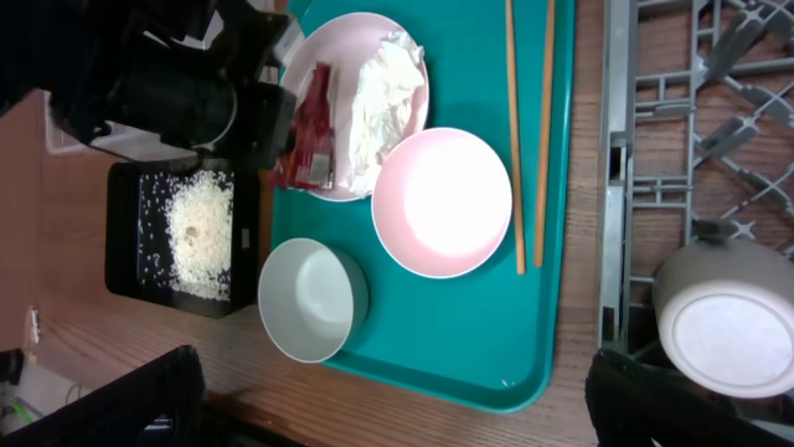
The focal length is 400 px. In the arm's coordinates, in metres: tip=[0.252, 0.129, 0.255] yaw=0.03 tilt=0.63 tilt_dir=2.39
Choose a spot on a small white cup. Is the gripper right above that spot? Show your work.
Small white cup: at (727, 329)
Where the gripper would land: (541, 266)
Error right in the image: about 0.096 m
Error up in the image: about -0.014 m
Image right, in the arm's axes = (cos(yaw), sin(yaw)) = (cos(0.03), sin(0.03)) = (1.000, 0.030)
Image up, in the arm's axes = (-sin(yaw), cos(yaw)) = (-0.030, 1.000)
Move = error right * image right + error up * image up = 0.096 * (1.000, 0.030) + (-0.014) * (-0.030, 1.000) = (0.096, -0.011) m
Target = tip + move = (0.252, 0.129) + (0.096, -0.011) = (0.348, 0.118) m
Length of the move = sqrt(0.096^2 + (-0.011)^2) = 0.097 m
Lined up (within 0.02 m)? 0.097 >= 0.02, so no
